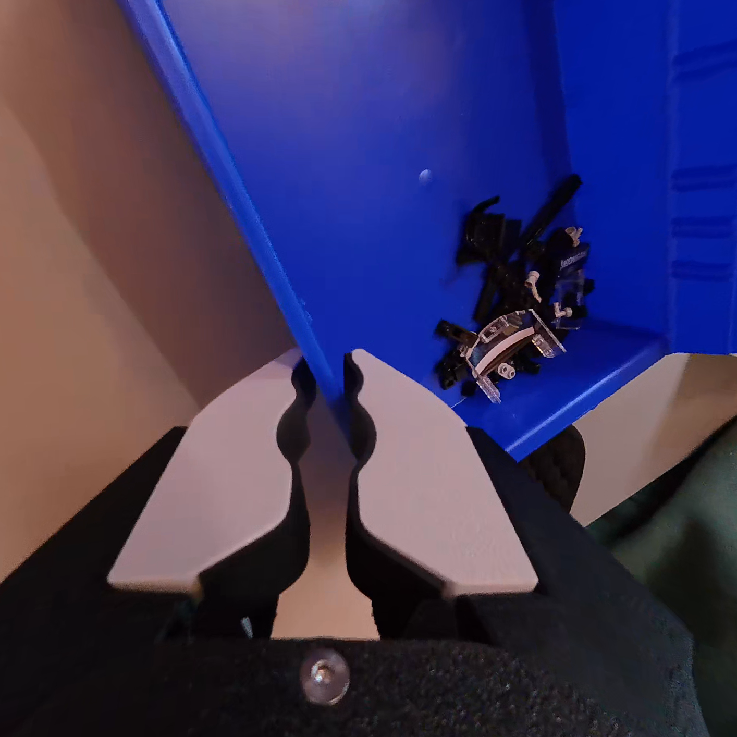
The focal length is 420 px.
farther of point column 5, row 218 and point column 503, row 90: Point column 503, row 90
deeper object, point column 82, row 235 vs point column 489, row 574: Point column 82, row 235
far object point column 652, row 542 vs point column 425, row 554: Point column 652, row 542
real distance point column 5, row 218 to point column 489, row 574: 7.4 inches
point column 82, row 235–point column 503, row 90 distance: 8.1 inches
depth of point column 103, row 514: 2.7 inches
